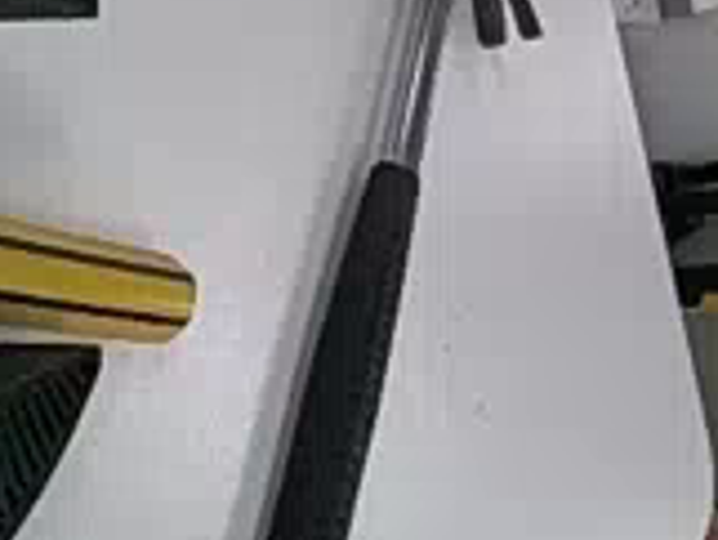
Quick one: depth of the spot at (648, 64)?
2286 mm.
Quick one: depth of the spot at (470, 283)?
359 mm.
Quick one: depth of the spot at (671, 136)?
2287 mm.
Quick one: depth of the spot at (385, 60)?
324 mm.
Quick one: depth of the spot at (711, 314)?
2424 mm.
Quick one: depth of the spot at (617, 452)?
456 mm.
